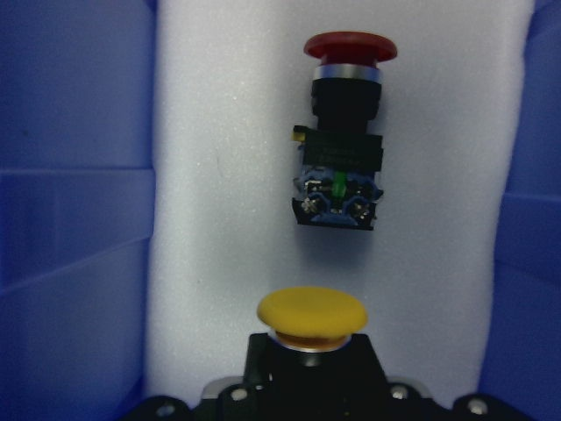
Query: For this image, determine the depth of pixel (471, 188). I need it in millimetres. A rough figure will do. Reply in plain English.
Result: Seen from the camera, pixel (471, 188) lies at a depth of 197 mm.
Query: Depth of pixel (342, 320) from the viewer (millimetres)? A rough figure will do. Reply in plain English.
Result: Pixel (342, 320) has a depth from the camera of 135 mm.
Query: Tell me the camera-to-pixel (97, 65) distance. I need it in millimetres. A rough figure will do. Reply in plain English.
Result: Pixel (97, 65) has a depth from the camera of 141 mm.
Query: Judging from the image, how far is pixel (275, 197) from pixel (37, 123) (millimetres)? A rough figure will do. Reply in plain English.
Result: The direct distance between pixel (275, 197) and pixel (37, 123) works out to 110 mm.
